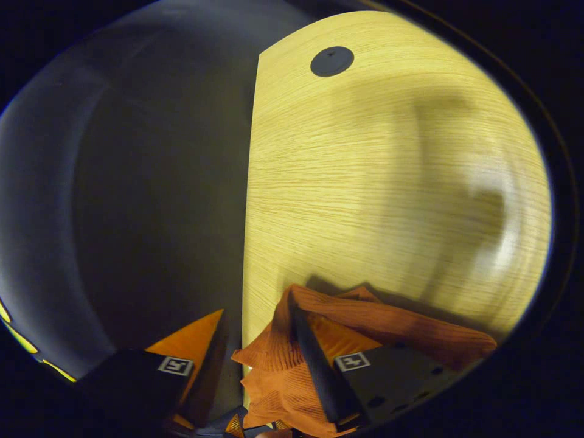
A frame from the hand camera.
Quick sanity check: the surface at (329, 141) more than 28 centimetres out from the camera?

No

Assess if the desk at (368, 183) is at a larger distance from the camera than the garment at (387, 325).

Yes

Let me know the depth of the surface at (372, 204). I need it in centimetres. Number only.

13.6

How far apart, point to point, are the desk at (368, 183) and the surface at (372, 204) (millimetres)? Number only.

18

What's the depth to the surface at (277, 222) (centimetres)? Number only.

21.9

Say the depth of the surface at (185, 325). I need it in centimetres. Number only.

18.3

